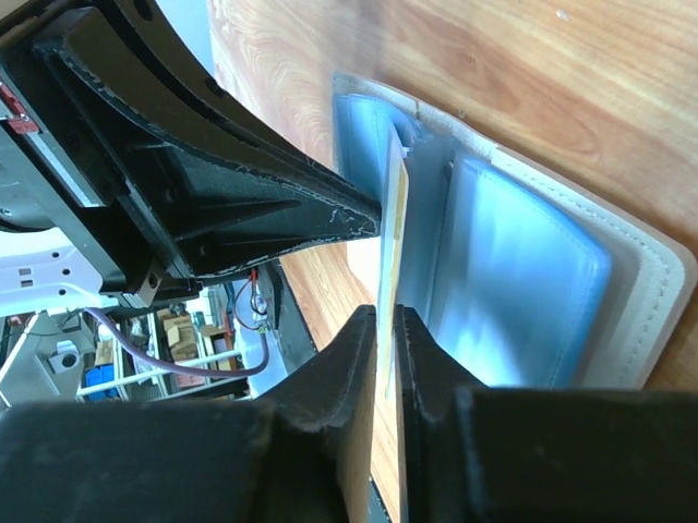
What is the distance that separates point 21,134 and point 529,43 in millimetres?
140

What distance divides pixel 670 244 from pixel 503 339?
0.06 metres

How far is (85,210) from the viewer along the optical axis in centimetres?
16.4

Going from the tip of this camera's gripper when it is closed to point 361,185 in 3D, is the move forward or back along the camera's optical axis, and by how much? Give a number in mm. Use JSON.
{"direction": "forward", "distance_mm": 48}

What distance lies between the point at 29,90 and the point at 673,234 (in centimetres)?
15.8

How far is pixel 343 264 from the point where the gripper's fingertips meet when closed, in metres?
0.13

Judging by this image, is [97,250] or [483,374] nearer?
[483,374]

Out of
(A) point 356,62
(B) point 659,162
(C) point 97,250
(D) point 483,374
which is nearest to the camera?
(B) point 659,162

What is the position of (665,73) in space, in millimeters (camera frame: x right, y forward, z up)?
(57, 80, 34)

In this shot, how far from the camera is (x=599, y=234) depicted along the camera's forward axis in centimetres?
9.6

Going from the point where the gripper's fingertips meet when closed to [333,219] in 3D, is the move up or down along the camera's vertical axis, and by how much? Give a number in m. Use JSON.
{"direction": "up", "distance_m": 0.034}

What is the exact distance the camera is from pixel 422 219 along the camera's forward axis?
0.15 metres

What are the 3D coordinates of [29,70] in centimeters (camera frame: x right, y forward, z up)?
(-8.4, 12.9, 5.1)

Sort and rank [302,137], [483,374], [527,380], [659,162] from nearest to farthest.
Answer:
[659,162] → [527,380] → [483,374] → [302,137]

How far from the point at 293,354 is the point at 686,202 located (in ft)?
1.32

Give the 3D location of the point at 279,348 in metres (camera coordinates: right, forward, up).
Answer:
(-0.075, 0.523, -0.095)

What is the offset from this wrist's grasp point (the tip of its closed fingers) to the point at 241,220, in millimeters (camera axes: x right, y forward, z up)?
(-47, 34, 33)

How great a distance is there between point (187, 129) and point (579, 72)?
11.8 cm

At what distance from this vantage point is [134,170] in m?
0.16

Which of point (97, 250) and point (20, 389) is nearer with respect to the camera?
point (97, 250)

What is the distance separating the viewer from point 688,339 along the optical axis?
85mm

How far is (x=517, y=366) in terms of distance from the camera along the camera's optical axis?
128 millimetres

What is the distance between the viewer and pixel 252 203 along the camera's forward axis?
184mm

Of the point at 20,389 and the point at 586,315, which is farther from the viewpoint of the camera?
the point at 20,389

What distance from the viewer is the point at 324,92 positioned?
25.1cm

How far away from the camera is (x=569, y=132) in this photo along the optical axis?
0.337ft

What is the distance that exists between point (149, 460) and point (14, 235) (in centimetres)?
47.0
